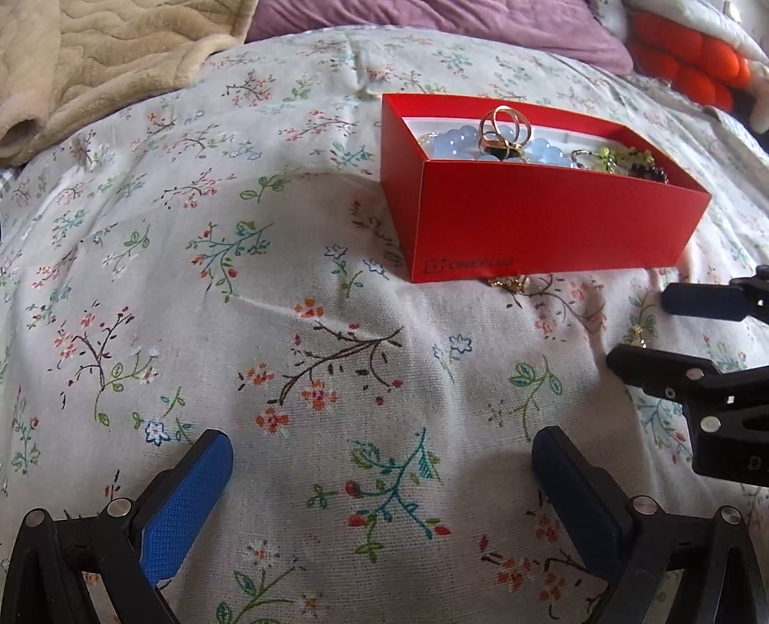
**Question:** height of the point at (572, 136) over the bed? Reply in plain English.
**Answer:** Its height is 3.0 centimeters.

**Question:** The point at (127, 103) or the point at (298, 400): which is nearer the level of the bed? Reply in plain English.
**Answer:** It's the point at (298, 400).

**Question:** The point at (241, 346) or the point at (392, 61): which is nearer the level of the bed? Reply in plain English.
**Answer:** It's the point at (241, 346).

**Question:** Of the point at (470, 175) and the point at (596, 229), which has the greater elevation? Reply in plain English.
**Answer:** The point at (470, 175) is higher.

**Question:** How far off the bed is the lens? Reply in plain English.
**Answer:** The camera is at 10.6 centimeters.

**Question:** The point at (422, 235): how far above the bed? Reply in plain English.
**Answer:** It's 1.8 centimeters up.

